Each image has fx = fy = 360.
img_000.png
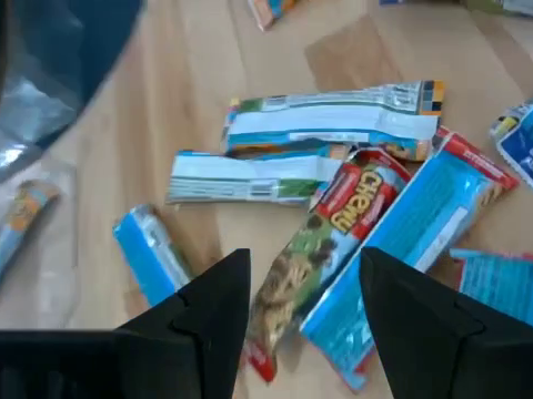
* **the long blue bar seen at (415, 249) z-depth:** 15 centimeters.
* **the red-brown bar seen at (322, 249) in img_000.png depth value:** 17 centimeters.
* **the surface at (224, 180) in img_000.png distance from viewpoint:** 22 centimeters.
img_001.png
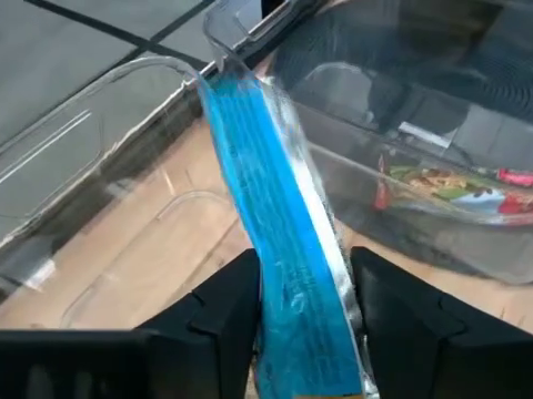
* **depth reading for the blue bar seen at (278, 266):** 9 centimeters.
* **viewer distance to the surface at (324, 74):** 35 centimeters.
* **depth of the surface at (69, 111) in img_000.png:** 34 centimeters.
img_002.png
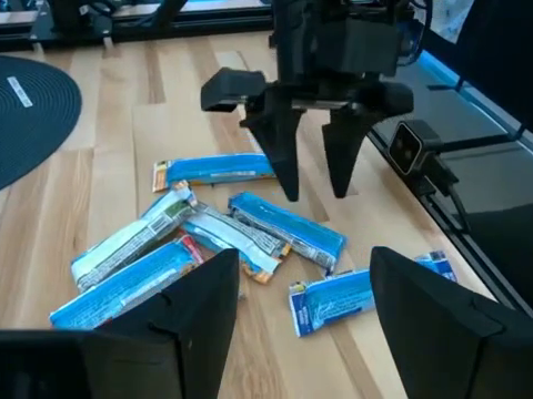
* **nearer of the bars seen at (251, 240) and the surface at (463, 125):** The bars seen at (251, 240).
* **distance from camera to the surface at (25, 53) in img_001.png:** 189 centimeters.
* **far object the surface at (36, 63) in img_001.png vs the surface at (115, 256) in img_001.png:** The surface at (36, 63) in img_001.png.
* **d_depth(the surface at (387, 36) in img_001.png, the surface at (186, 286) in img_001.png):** 14 centimeters.
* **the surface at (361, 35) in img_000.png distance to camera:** 22 centimeters.
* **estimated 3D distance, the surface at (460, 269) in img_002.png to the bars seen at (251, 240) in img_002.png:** 18 centimeters.
